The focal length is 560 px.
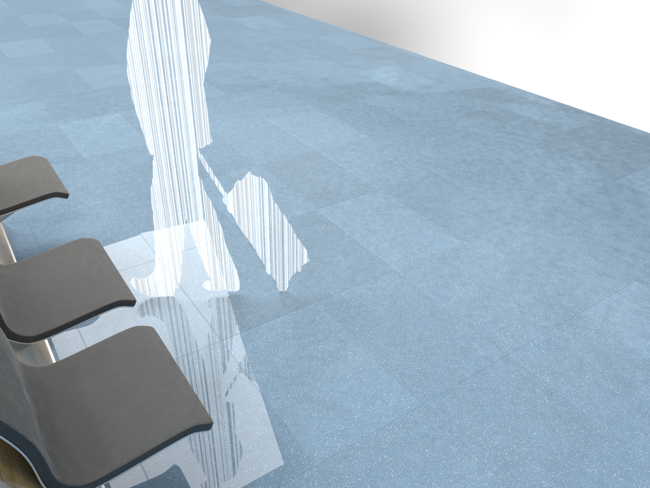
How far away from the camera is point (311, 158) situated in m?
4.03

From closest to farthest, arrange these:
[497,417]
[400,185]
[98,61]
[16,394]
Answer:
[16,394]
[497,417]
[400,185]
[98,61]

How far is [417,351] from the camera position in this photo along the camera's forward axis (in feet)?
7.89

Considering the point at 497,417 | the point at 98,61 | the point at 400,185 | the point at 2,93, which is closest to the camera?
the point at 497,417

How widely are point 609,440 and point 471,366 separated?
554 millimetres

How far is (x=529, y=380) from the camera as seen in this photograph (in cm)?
228

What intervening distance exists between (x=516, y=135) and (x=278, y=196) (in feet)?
7.06

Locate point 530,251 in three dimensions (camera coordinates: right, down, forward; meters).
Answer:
(1.13, 0.04, 3.09)

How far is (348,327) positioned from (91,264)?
3.64 ft

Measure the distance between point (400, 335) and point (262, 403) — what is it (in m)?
0.70

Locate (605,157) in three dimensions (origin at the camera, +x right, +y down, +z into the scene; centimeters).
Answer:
(208, -64, 418)

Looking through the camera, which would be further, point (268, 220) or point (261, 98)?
point (261, 98)

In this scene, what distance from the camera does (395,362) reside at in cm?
235

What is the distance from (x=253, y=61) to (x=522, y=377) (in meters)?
4.85

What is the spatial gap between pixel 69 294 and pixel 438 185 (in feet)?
8.02

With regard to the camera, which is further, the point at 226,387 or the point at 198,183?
the point at 198,183

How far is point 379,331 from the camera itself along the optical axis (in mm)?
2507

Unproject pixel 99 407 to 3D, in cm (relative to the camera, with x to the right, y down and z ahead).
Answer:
(-65, 47, 162)

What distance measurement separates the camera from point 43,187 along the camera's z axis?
2.70m

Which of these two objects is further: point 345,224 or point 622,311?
point 345,224

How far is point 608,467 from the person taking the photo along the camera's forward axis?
76.7 inches

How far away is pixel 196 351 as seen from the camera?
2.37 meters

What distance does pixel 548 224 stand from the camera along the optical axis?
334 centimetres
